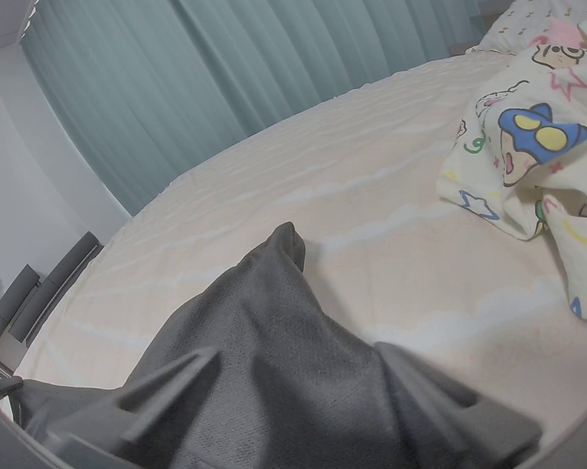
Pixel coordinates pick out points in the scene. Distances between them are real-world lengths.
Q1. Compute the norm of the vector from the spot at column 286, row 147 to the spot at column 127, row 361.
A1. 0.424 m

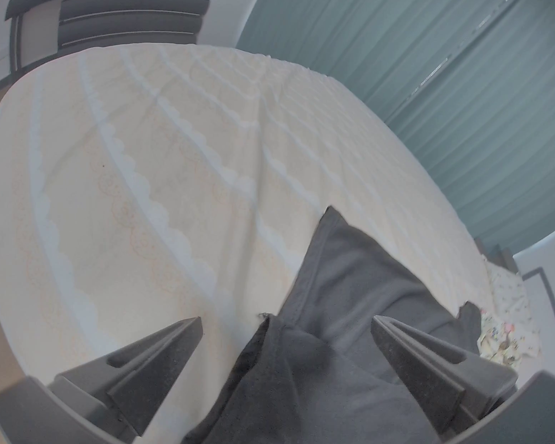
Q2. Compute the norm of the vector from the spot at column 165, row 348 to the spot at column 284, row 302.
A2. 0.096 m

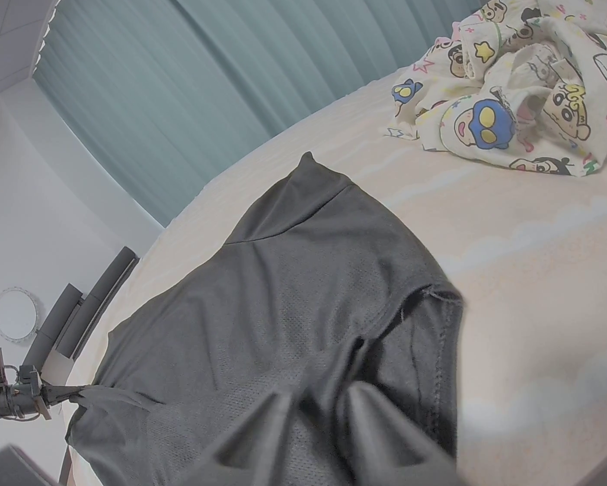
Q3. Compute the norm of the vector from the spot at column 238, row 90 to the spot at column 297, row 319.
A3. 1.648 m

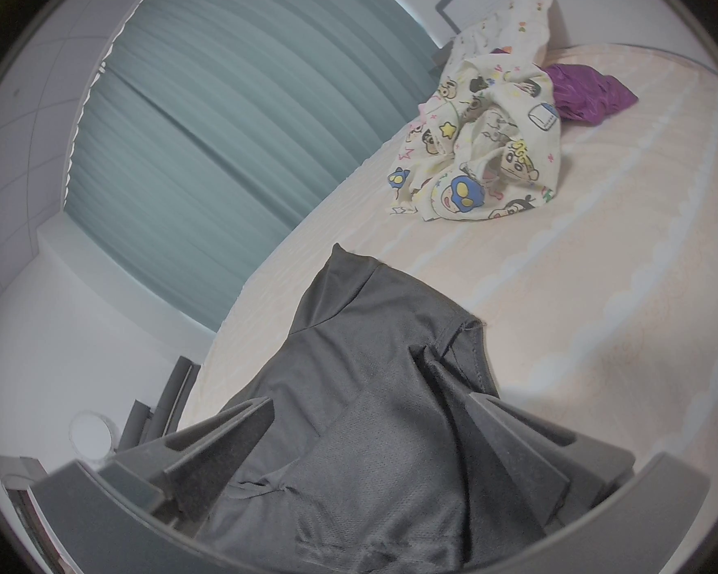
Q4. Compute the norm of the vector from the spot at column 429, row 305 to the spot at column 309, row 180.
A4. 1.508 m

